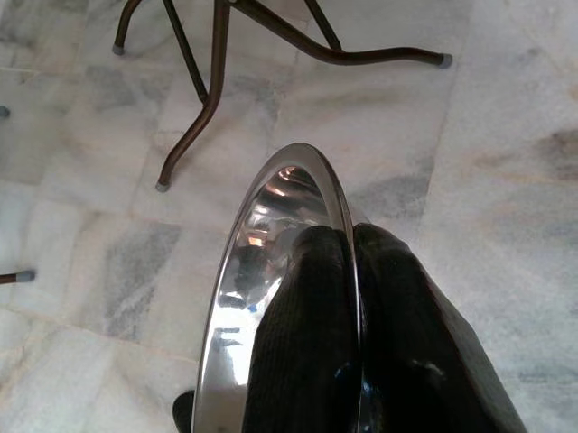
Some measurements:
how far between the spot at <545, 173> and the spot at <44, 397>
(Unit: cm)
107.1 centimetres or so.
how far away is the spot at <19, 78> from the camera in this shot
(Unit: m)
Depth: 0.968 metres.
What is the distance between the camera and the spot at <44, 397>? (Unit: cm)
76.5 centimetres.
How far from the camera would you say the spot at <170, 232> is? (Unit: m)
I'd say 0.771 metres.
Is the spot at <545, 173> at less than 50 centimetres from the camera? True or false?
false
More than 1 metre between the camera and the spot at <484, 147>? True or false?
false
